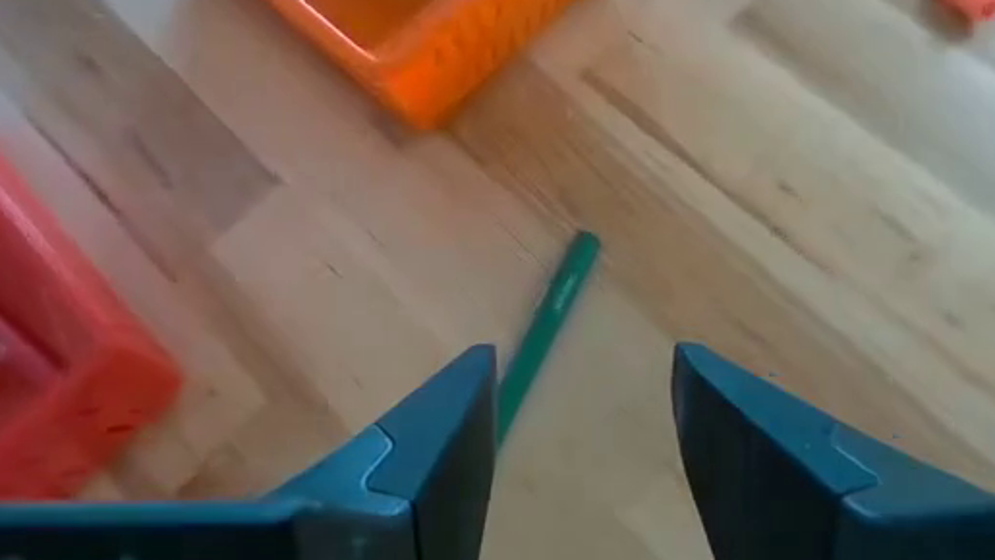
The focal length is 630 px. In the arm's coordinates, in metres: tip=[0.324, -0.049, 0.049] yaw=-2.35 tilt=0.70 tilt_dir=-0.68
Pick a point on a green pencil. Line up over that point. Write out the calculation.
Green pencil: pixel (545, 323)
Spot straight below the gripper: (595, 407)
Gap right in the picture: about -0.013 m
Gap up in the picture: about 0.023 m
Picture right, in the arm's axes = (cos(yaw), sin(yaw)) = (cos(-2.35), sin(-2.35)) = (-0.703, -0.711)
Picture up, in the arm's axes = (-sin(yaw), cos(yaw)) = (0.711, -0.703)
Move = gap right * picture right + gap up * picture up = -0.013 * (-0.703, -0.711) + 0.023 * (0.711, -0.703) = (0.025, -0.007) m
Goal = tip + move = (0.324, -0.049) + (0.025, -0.007) = (0.349, -0.056) m
Distance to move = sqrt(0.025^2 + (-0.007)^2) = 0.026 m
Lined up before the move (within 0.02 m)? 0.026 >= 0.02, so no
